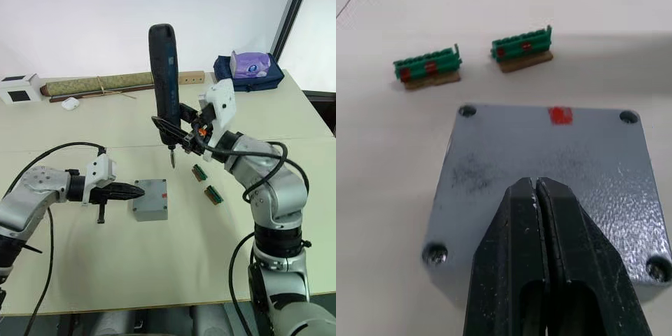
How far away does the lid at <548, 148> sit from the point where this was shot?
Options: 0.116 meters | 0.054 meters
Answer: 0.116 meters
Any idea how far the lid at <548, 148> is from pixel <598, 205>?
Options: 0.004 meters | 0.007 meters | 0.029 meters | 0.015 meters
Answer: 0.029 meters
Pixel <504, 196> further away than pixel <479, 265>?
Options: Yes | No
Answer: Yes
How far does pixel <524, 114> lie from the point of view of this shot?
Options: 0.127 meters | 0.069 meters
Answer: 0.127 meters
